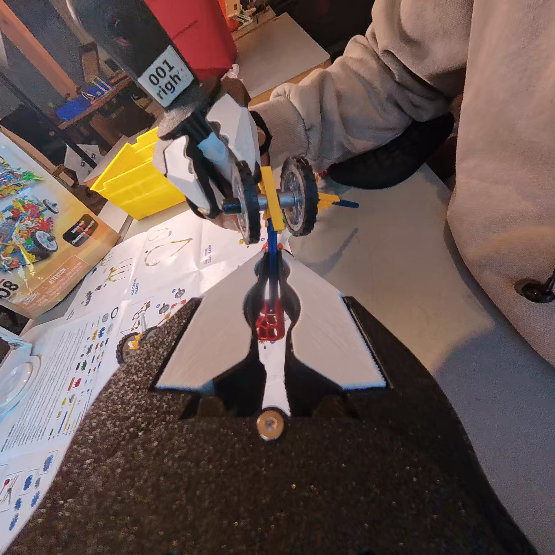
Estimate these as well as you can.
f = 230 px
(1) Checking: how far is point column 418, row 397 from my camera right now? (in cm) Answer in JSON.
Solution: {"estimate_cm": 6.2}
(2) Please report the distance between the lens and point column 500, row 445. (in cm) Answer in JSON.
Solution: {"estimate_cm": 14.7}
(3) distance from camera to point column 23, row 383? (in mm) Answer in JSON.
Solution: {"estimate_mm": 348}
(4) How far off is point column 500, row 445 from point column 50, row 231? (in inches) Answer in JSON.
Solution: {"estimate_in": 25.9}
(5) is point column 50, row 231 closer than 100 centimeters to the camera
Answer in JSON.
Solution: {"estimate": true}
